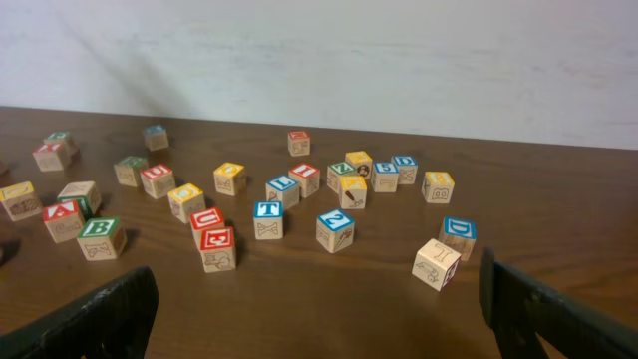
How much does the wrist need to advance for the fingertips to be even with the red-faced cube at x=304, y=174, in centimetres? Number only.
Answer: 30.8
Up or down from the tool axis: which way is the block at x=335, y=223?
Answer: down
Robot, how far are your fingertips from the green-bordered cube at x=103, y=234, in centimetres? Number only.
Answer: 29.7
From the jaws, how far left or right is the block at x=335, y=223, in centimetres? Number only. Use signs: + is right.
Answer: +1.9
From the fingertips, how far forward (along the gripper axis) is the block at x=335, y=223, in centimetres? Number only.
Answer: 21.2
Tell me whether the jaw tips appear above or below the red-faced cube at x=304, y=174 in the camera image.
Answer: below
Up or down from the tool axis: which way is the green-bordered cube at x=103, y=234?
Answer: down
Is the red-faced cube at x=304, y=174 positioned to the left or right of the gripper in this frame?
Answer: left
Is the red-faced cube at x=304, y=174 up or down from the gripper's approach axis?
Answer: down
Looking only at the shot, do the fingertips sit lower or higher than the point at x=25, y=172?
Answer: lower
